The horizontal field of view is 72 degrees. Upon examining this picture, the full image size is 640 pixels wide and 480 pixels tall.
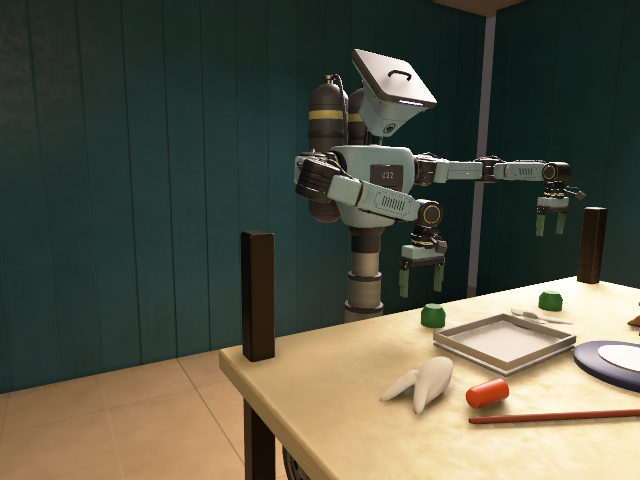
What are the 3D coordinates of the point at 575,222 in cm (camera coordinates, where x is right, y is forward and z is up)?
(188.8, 328.1, 12.9)

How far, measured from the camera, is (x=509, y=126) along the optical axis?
3691 mm

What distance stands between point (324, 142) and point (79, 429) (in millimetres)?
1791

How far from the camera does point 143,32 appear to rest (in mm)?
2521

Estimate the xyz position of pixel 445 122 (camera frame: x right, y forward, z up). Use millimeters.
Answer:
(1077, 3810, 1008)

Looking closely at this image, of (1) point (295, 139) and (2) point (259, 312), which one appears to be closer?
(2) point (259, 312)

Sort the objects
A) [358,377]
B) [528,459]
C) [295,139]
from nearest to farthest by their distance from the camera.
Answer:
[528,459]
[358,377]
[295,139]

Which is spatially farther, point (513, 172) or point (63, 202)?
point (63, 202)

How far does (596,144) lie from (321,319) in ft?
7.685

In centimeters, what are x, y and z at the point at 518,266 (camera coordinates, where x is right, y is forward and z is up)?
(166.2, 371.7, -22.2)

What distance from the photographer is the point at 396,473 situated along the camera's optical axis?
0.629 metres

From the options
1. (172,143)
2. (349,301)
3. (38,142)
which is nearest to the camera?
(349,301)

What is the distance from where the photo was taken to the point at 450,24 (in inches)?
144.74

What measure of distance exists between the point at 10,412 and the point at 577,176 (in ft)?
12.570

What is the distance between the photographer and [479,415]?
30.65 inches

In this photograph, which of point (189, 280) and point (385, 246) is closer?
point (189, 280)

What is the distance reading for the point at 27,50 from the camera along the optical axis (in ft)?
7.424

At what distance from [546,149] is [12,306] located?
3716 mm

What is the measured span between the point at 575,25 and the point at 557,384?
321.9 cm

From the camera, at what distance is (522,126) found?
11.777 feet

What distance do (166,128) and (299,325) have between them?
1.671 m

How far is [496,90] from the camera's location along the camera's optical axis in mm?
3771

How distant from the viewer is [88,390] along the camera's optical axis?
2477mm
